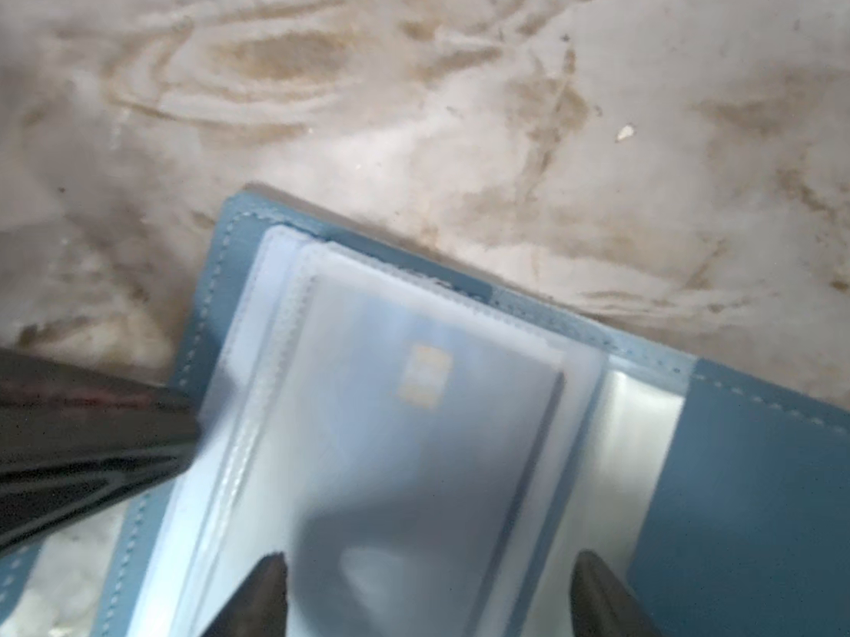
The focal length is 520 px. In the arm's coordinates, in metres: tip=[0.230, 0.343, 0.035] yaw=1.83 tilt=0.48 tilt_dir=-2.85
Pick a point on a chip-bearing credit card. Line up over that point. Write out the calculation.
Chip-bearing credit card: pixel (422, 437)
Where the gripper would land: (434, 557)
Error right in the image ≈ -0.003 m
Error up in the image ≈ 0.023 m
Image right, in the arm's axes = (cos(yaw), sin(yaw)) = (cos(1.83), sin(1.83)) = (-0.256, 0.967)
Image up, in the arm's axes = (-sin(yaw), cos(yaw)) = (-0.967, -0.256)
Move = error right × image right + error up × image up = -0.003 × (-0.256, 0.967) + 0.023 × (-0.967, -0.256) = (-0.021, -0.009) m
New position = tip + move = (0.230, 0.343) + (-0.021, -0.009) = (0.209, 0.334) m
Distance to move = √((-0.021)² + (-0.009)²) = 0.023 m
Lined up before moving (within 0.02 m)? 0.023 ≥ 0.02, so no
